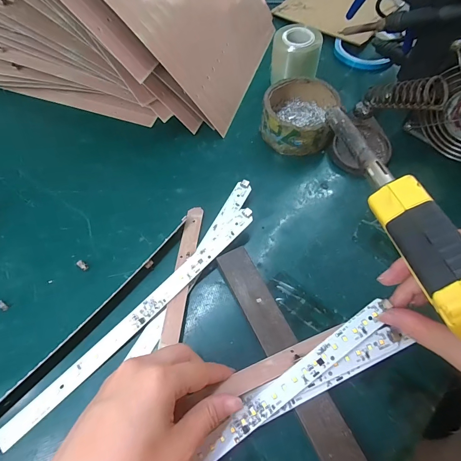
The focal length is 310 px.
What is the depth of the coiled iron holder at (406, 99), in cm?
33.7
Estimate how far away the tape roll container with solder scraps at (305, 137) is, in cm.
36.7
